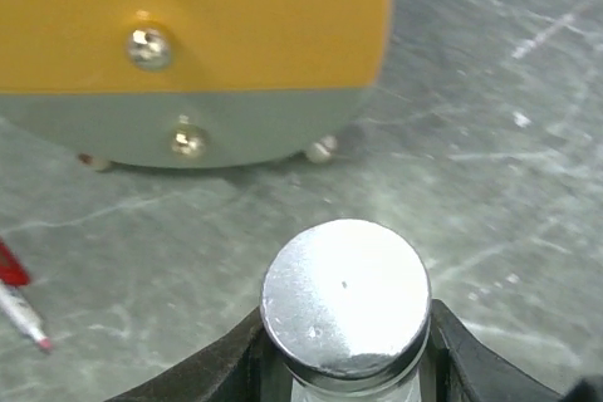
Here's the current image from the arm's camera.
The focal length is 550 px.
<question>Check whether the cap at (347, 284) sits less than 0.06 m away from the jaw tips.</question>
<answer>Yes</answer>
